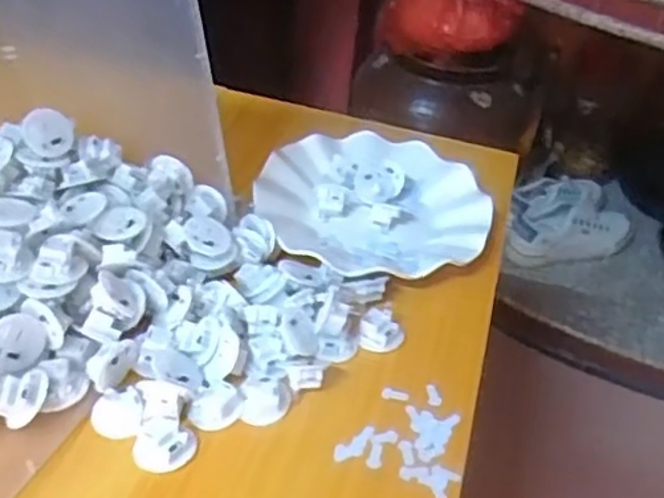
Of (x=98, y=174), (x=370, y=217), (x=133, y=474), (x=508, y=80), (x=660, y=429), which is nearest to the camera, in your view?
(x=133, y=474)

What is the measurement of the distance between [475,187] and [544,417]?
2.046 feet

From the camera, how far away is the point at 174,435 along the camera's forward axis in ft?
1.440

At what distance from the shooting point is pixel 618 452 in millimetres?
1107

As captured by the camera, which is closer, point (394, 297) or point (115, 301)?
point (115, 301)

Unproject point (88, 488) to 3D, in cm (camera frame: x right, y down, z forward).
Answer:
(-12.7, 12.5, 42.3)

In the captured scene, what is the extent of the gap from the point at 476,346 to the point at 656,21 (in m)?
0.540

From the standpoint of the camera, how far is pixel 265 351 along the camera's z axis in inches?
19.26

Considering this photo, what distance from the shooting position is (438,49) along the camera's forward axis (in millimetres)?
1237

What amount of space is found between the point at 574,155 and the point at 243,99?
92.9cm

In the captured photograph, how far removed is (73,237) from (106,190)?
0.215 feet

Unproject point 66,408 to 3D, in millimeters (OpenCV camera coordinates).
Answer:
(-148, 89, 451)

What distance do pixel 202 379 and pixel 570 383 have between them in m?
0.843

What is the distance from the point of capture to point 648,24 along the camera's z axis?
87.5 cm

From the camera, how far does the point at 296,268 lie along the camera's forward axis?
21.37 inches

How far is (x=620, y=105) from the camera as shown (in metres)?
1.366

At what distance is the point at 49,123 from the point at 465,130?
905 millimetres

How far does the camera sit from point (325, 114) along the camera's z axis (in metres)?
0.748

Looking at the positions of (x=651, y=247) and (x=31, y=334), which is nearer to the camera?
(x=31, y=334)

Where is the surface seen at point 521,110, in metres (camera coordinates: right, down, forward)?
(0.337, -0.246, 1.353)

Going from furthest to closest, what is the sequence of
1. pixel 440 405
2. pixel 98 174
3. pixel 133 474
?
pixel 98 174, pixel 440 405, pixel 133 474

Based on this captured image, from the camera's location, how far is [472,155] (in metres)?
0.701

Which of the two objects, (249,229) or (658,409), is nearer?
(249,229)
